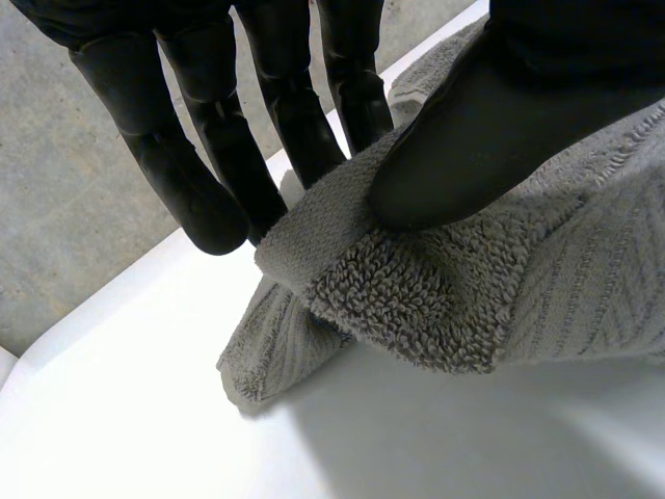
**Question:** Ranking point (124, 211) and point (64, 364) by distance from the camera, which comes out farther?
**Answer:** point (124, 211)

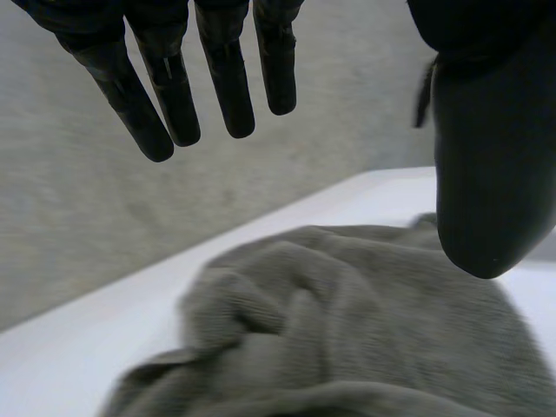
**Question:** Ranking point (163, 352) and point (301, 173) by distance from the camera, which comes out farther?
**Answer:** point (301, 173)

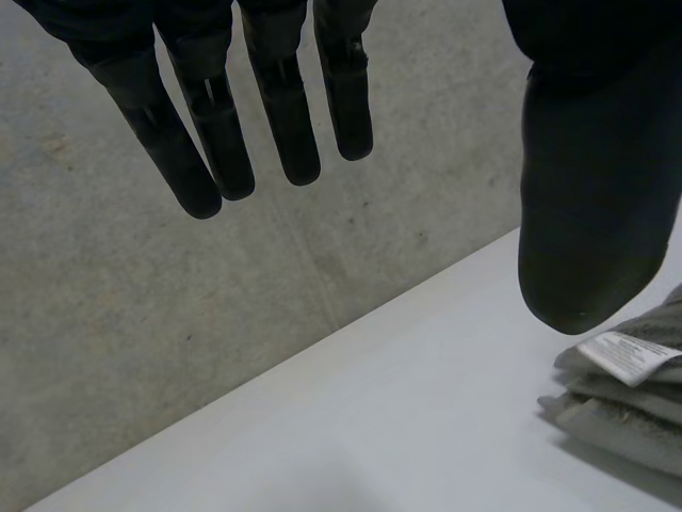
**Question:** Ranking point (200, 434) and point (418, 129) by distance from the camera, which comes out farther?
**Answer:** point (418, 129)

